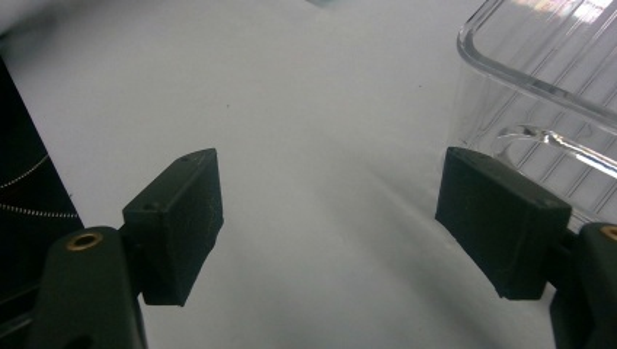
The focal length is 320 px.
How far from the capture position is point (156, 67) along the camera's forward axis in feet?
0.760

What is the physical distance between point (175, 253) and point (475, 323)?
107mm

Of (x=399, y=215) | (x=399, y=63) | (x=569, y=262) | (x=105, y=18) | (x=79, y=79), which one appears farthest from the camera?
(x=105, y=18)

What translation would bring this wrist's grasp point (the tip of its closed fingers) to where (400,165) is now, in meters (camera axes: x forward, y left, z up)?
(0.035, -0.035, 0.011)

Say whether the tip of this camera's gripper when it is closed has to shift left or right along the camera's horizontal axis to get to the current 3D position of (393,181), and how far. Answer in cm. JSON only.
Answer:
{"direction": "right", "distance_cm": 3.1}

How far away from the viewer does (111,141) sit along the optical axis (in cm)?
21.4

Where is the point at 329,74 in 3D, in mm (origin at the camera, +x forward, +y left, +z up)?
(182, -12, 57)

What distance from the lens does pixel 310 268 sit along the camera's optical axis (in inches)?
5.53

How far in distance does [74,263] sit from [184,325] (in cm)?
10.1

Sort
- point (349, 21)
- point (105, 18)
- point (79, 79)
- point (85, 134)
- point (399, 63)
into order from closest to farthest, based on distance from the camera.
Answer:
point (399, 63) → point (349, 21) → point (85, 134) → point (79, 79) → point (105, 18)

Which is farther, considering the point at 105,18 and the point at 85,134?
the point at 105,18

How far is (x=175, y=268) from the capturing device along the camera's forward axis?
0.073 m

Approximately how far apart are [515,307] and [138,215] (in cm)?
12.6

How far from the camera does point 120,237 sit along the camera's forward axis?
70 mm

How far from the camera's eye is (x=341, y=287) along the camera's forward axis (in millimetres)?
134

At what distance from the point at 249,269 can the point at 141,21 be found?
236 mm

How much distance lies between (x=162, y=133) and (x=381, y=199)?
145 millimetres

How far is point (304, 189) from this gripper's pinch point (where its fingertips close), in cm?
4.6

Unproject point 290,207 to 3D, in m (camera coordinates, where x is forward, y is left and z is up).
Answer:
(0.156, 0.009, -0.016)

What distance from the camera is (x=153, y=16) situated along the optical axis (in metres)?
0.261

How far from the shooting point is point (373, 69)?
17.5 centimetres

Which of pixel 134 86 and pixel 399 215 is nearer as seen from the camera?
pixel 399 215

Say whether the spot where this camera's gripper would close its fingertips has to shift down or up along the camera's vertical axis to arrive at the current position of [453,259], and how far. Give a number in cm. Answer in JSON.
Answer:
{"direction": "down", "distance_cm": 2.7}

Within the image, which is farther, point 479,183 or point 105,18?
point 105,18

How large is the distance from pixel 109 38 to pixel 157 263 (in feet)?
0.894

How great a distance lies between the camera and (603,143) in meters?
0.125

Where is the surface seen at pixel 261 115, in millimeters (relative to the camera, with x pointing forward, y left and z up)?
(184, 27, 34)
